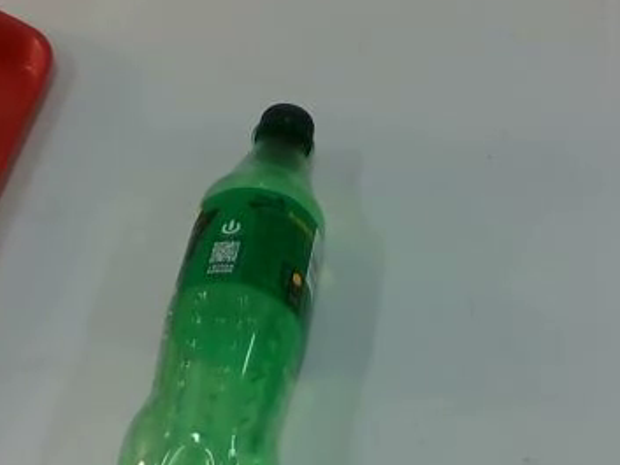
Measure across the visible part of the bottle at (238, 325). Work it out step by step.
Real span ~ 5.9 cm
Opposite edges: (170, 312), (304, 339)
Span in pixels = sqrt((304 - 170)**2 + (339 - 312)**2) = 137 px
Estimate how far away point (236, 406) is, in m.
0.427
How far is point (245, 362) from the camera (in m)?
0.436
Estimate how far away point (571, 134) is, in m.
0.602
